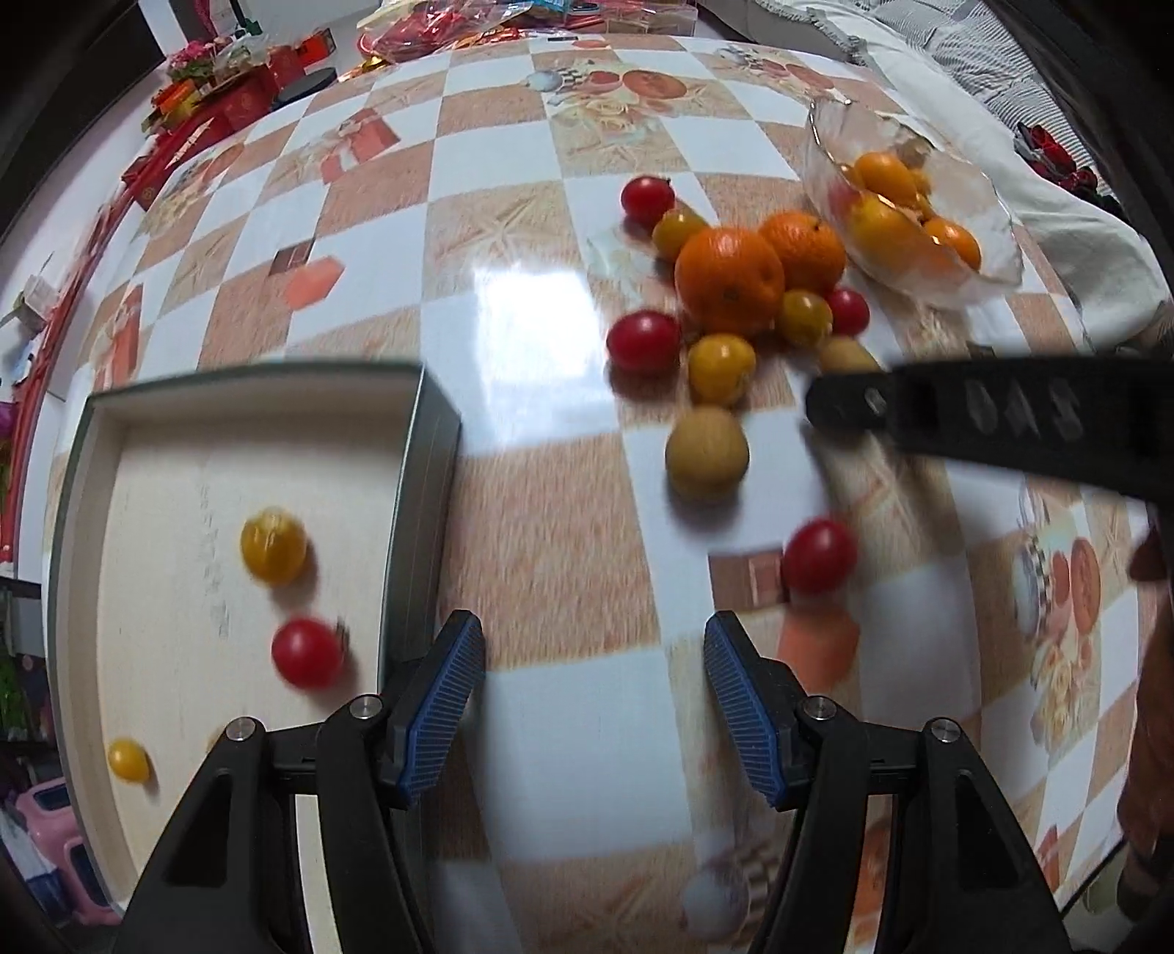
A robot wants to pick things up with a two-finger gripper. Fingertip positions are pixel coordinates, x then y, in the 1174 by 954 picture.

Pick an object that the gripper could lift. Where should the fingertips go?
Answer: [[638, 417], [761, 510]]

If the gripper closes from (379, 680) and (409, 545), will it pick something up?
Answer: No

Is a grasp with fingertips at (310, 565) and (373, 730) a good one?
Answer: No

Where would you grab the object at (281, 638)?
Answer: [[297, 703], [360, 594]]

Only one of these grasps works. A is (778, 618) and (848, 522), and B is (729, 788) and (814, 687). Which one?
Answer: A

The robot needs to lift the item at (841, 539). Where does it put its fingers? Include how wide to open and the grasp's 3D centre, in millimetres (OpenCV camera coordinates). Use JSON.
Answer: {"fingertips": [[795, 491], [824, 627]], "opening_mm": 44, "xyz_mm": [68, 18, 128]}

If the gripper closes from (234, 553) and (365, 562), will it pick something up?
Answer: Yes

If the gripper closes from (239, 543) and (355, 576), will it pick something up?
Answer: Yes

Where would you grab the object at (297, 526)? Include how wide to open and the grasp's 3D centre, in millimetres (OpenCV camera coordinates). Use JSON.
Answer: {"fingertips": [[234, 558], [365, 547]], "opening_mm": 59, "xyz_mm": [-98, 17, 125]}

